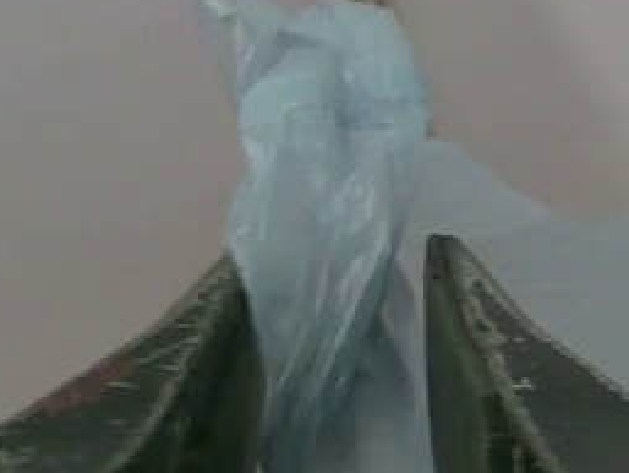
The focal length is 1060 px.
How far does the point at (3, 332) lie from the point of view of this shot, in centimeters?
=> 82.6 centimeters from the camera.
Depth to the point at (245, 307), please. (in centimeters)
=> About 12.4 centimeters from the camera.
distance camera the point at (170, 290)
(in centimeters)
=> Close to 91.0 centimeters.
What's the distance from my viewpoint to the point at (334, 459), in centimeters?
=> Roughly 14.4 centimeters from the viewpoint.
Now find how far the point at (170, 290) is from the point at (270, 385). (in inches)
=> Straight line: 31.0 inches.
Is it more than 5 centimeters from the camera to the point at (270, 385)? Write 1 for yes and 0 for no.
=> 1
